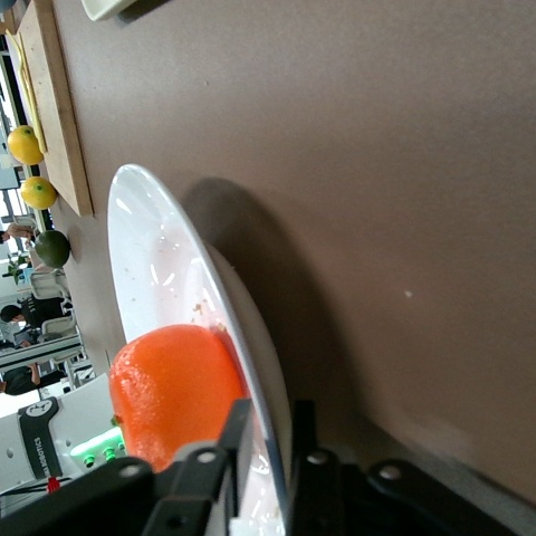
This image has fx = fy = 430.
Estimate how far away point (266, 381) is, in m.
0.129
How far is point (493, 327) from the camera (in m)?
0.096
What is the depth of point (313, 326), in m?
0.159
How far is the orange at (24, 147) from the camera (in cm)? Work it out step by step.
True span ≈ 6.8 cm
Edge pixels: (17, 128), (30, 164)
Span in the image = √((30 - 17)² + (164 - 128)²) = 38 px
Distance = focal length · true span / span in the image = 430 · 6.8 / 38 = 76.9 cm
